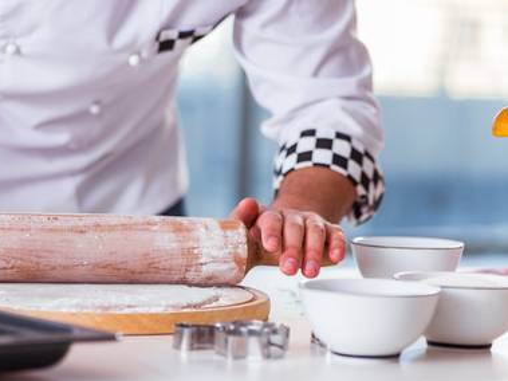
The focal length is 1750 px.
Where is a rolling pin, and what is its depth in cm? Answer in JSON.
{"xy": [79, 248], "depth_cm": 146.5}
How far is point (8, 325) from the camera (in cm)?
119.9
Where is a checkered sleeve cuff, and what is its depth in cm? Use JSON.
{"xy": [338, 162], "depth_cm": 184.0}
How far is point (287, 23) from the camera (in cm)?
196.7
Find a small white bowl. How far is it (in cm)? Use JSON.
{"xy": [367, 314], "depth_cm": 126.4}
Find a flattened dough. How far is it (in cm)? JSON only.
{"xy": [87, 295], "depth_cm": 141.2}
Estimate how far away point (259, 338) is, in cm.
128.4
